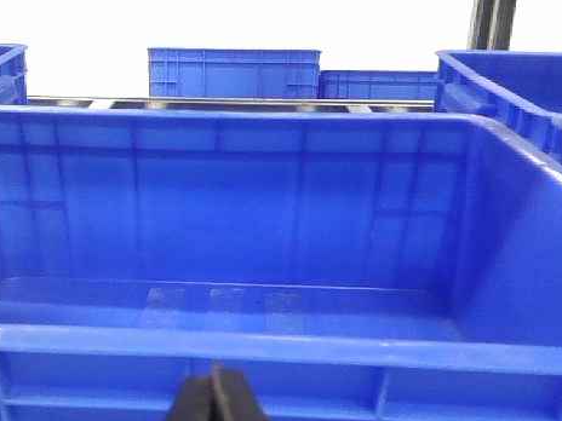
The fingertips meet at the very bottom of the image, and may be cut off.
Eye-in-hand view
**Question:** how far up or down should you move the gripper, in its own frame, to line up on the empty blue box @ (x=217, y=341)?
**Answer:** down: 1.3 inches

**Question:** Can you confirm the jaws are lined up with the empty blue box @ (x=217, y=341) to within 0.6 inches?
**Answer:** no

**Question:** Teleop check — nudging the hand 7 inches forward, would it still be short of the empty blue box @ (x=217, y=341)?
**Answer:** no

